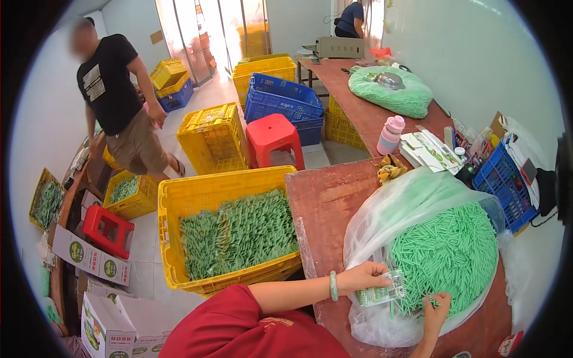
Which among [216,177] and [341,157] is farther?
[341,157]

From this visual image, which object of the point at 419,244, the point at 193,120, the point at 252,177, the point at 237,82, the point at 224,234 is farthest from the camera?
the point at 237,82

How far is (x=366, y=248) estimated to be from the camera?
410 millimetres

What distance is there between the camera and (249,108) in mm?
1245

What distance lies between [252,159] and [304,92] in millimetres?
794

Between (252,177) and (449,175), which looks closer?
(449,175)

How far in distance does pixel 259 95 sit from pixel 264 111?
0.138 metres

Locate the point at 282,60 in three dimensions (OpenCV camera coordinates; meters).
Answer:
(-0.085, -1.262, 1.639)

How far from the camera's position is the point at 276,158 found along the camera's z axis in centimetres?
159.6

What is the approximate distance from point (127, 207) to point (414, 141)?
2047 millimetres

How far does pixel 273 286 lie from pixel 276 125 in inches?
38.08

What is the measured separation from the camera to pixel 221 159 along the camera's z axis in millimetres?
1533

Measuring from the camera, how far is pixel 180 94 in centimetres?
210.6

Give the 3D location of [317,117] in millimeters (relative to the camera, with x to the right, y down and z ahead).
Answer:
(205, -488, 1366)

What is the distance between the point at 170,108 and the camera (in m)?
2.225

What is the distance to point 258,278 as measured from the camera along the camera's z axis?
634 mm

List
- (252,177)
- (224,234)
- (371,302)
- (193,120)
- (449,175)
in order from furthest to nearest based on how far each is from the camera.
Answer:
(193,120) > (252,177) > (224,234) > (449,175) > (371,302)

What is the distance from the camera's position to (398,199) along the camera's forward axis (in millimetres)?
441

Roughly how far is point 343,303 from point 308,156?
1369mm

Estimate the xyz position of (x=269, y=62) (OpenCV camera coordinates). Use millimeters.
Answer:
(-224, -1222, 1612)

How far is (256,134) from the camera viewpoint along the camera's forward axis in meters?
1.124

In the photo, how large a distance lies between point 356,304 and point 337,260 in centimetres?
13.4
